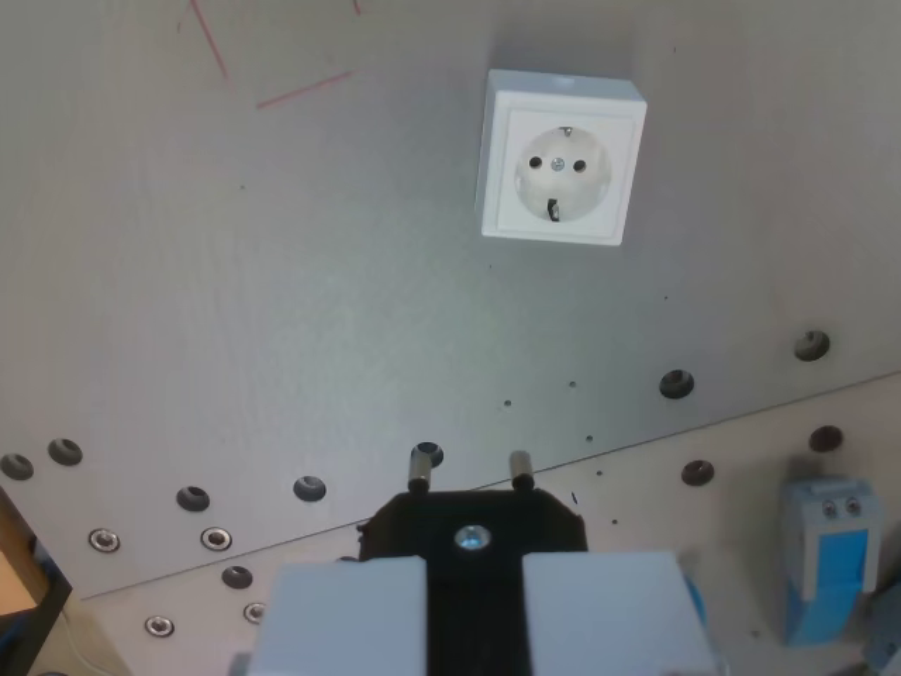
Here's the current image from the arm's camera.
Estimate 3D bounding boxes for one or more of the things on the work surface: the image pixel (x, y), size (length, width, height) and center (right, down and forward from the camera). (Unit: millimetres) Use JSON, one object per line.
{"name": "white power socket", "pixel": [559, 152], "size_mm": [63, 61, 54], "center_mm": [43, -79, 368]}
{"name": "blue gray terminal block", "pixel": [831, 527], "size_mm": [117, 42, 40], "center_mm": [209, 127, 482]}

